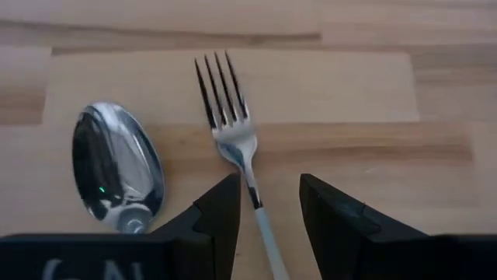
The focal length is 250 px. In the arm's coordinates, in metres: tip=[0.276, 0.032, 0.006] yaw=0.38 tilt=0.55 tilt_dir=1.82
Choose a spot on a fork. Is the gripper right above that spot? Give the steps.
Fork: at (235, 138)
Where the gripper would land: (268, 187)
Offset right in the picture ≈ -0.016 m
Offset up in the picture ≈ 0.024 m
Picture right, in the arm's axes = (cos(yaw), sin(yaw)) = (cos(0.38), sin(0.38)) = (0.929, 0.371)
Picture up, in the arm's axes = (-sin(yaw), cos(yaw)) = (-0.371, 0.929)
Move = offset right · picture right + offset up · picture up = -0.016 · (0.929, 0.371) + 0.024 · (-0.371, 0.929) = (-0.024, 0.016) m
New position = tip + move = (0.276, 0.032) + (-0.024, 0.016) = (0.252, 0.048) m
Distance to move = √((-0.024)² + 0.016²) = 0.029 m
Lined up (within 0.02 m)? 0.029 ≥ 0.02, so no
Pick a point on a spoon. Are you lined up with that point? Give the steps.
Spoon: at (117, 166)
Where the gripper would land: (268, 187)
Offset right in the picture ≈ -0.068 m
Offset up in the picture ≈ 0.009 m
Picture right, in the arm's axes = (cos(yaw), sin(yaw)) = (cos(0.38), sin(0.38)) = (0.929, 0.371)
Picture up, in the arm's axes = (-sin(yaw), cos(yaw)) = (-0.371, 0.929)
Move = offset right · picture right + offset up · picture up = -0.068 · (0.929, 0.371) + 0.009 · (-0.371, 0.929) = (-0.067, -0.017) m
New position = tip + move = (0.276, 0.032) + (-0.067, -0.017) = (0.209, 0.015) m
Distance to move = √((-0.067)² + (-0.017)²) = 0.069 m
Lined up (within 0.02 m)? 0.069 ≥ 0.02, so no
